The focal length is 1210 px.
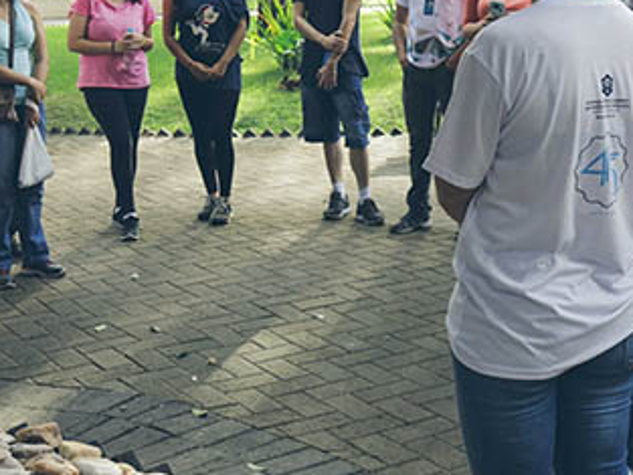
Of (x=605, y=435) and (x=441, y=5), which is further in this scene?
(x=441, y=5)

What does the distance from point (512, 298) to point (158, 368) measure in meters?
3.48

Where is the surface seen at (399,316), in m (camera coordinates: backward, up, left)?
(-6.38, -0.41, -0.44)

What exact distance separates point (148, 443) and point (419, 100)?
395 centimetres

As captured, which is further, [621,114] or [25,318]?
[25,318]

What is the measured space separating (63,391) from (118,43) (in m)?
3.21

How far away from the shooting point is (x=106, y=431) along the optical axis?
5.01 metres

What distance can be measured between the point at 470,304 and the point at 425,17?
5655mm

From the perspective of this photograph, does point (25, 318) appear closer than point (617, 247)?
No

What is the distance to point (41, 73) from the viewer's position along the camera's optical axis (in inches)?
299

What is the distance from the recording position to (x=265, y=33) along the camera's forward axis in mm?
17866

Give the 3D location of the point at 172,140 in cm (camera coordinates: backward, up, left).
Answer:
(-1308, 104, 151)

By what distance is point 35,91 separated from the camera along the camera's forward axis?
24.4 feet

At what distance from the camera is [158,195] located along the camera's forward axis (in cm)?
1003

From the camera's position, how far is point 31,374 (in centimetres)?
578

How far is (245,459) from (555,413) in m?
2.25

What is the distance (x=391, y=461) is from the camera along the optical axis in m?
4.56

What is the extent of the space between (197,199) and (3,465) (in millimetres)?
5570

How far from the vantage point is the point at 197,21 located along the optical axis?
8.50m

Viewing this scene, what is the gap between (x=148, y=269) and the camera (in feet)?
25.0

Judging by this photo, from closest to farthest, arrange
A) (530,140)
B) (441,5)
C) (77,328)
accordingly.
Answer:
1. (530,140)
2. (77,328)
3. (441,5)

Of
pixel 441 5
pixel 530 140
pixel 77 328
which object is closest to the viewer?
pixel 530 140

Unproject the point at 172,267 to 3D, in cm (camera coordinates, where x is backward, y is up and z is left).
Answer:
(-765, -18, 88)
